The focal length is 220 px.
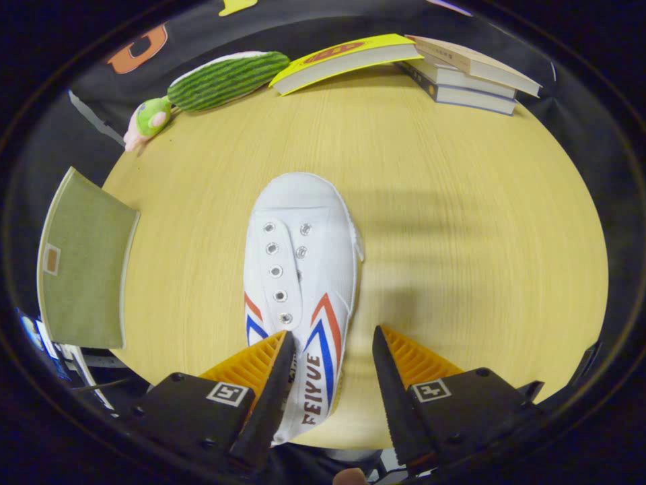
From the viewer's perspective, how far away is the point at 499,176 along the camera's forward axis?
171 mm

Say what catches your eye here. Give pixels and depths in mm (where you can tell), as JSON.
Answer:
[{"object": "white canvas shoe", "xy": [300, 269], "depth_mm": 146}, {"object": "round wooden table", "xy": [461, 222], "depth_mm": 164}, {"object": "green striped plush toy", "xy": [219, 84]}, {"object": "olive-green fabric storage box", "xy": [85, 269]}, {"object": "yellow book", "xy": [347, 59]}]

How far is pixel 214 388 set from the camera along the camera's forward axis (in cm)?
6.1

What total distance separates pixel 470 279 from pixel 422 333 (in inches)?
2.50

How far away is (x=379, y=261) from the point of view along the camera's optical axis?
0.169 meters

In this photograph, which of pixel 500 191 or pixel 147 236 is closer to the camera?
pixel 500 191

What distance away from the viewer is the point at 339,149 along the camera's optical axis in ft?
0.730

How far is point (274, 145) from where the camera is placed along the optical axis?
0.249 metres

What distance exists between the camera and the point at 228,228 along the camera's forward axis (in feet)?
0.695

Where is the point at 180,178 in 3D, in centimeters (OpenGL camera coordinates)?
(-22.6, 11.8, -27.5)

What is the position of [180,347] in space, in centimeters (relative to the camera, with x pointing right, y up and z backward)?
(-16.0, -13.3, -17.3)

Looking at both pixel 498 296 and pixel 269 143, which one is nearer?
pixel 498 296

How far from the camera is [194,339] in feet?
0.569

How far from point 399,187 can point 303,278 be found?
13.0cm

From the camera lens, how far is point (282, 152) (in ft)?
0.783

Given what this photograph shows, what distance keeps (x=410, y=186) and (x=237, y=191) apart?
185mm

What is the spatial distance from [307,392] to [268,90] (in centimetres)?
54.9

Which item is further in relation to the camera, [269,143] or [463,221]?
[269,143]
